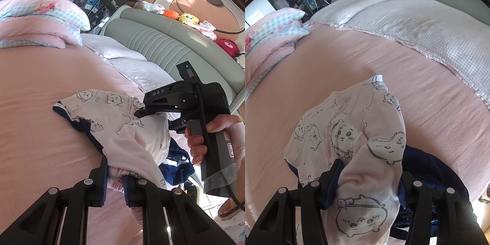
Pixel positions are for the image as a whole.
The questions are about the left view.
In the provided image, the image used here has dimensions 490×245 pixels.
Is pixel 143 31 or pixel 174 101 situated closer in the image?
pixel 174 101

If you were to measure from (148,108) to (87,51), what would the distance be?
0.61 m

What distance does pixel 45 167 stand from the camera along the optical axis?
13.2 centimetres

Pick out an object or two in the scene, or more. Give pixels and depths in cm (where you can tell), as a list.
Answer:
- navy garment [174, 170]: 22.3 cm
- grey-green headboard [163, 43]: 68.7 cm
- pink bed sheet [22, 113]: 15.9 cm
- pale pink garment [97, 113]

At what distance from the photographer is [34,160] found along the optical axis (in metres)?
0.13

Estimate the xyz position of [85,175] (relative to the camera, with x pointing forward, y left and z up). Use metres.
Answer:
(0.156, 0.057, -0.082)

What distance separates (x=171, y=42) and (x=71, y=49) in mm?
715

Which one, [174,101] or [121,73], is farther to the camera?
[121,73]

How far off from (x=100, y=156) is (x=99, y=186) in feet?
0.40

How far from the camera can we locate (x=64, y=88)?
265mm

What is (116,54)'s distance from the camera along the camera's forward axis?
62.0cm

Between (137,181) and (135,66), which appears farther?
(135,66)

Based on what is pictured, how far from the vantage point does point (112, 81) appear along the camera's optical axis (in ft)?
1.38

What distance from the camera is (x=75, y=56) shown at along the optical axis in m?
0.44

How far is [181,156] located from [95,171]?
0.704 feet

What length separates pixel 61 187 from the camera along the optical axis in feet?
0.41

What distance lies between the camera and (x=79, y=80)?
1.058 feet

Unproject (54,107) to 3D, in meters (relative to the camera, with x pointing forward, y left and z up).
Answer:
(0.203, 0.140, 0.032)
